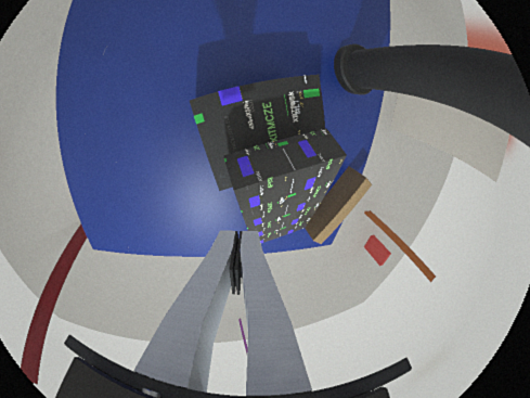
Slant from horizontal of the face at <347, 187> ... 90°
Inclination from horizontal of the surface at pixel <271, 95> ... 0°
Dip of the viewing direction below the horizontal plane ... 54°
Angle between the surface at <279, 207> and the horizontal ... 30°
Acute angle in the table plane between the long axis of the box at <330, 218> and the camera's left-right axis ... 52°
